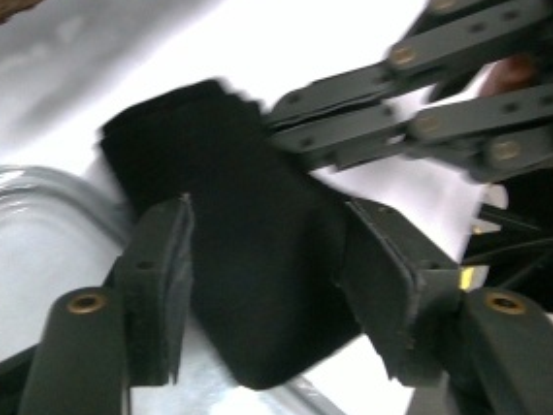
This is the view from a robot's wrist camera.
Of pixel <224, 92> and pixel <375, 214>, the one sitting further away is pixel <224, 92>.
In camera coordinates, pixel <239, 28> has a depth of 18.6 cm.
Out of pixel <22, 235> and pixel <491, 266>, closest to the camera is pixel <22, 235>.
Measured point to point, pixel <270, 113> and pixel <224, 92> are 1.7 cm apart.
